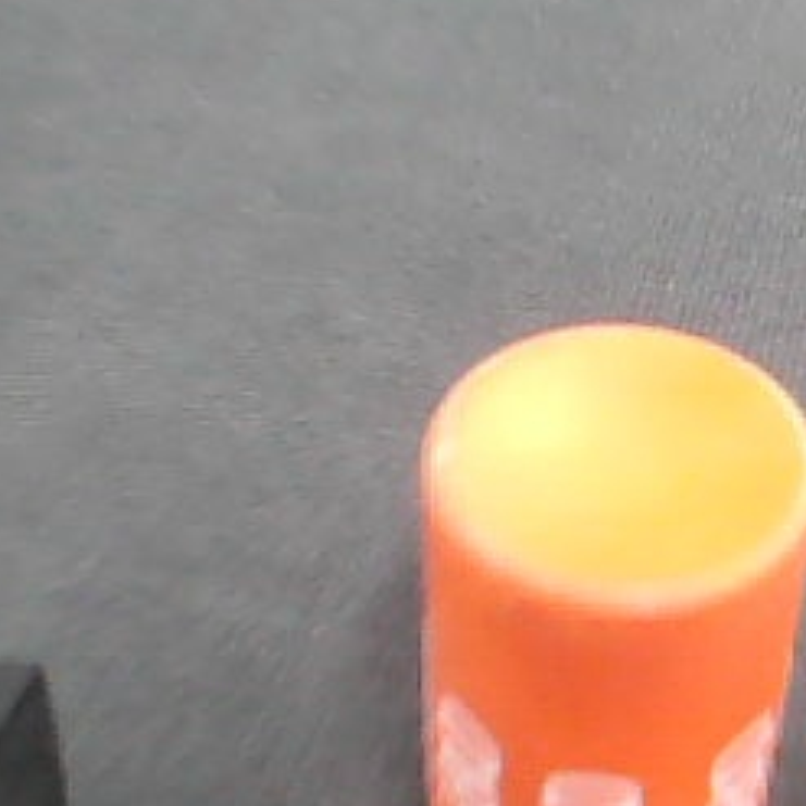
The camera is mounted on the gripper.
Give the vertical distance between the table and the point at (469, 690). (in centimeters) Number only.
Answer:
5.7
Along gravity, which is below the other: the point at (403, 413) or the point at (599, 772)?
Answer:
point at (403, 413)
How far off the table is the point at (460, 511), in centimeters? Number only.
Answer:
7.8
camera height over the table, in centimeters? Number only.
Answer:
20.1
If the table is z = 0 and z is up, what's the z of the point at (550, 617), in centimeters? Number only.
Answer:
7.5
